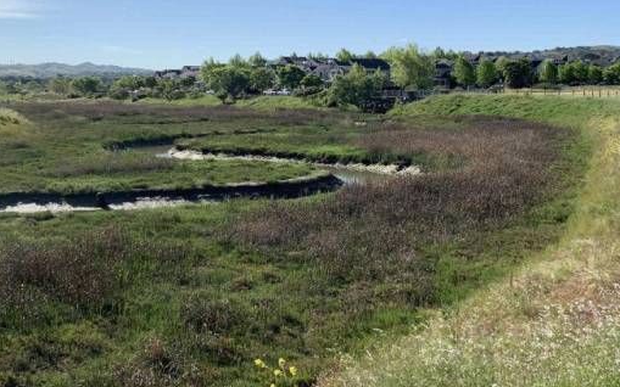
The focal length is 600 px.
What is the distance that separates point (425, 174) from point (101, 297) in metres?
18.5

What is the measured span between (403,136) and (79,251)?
1227 inches

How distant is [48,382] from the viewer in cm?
964

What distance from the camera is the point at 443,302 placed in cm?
1290

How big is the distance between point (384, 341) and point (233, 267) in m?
5.85

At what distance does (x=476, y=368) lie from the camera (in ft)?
21.5

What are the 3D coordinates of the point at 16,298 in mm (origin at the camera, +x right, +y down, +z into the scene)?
(-5934, 2122, 12355)

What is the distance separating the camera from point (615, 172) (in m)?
21.3

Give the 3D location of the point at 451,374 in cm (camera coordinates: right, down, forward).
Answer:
(159, 203, 674)

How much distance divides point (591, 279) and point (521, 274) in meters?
2.32

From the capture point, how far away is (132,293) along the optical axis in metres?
13.2

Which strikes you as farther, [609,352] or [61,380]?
[61,380]

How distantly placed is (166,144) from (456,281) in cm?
3835

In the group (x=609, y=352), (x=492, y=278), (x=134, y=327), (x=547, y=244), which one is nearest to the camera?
(x=609, y=352)

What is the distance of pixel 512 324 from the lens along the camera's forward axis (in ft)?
29.3

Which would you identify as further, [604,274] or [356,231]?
[356,231]

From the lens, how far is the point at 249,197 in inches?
1031

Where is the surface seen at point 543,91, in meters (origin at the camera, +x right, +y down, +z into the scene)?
(29.47, -12.81, 73.55)

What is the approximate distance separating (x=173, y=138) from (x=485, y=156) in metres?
28.1

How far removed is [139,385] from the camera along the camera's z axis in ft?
30.8

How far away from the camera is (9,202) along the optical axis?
25.6 meters

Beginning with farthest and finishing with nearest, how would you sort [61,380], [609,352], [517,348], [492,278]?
1. [492,278]
2. [61,380]
3. [517,348]
4. [609,352]

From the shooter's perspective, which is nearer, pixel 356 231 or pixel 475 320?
pixel 475 320
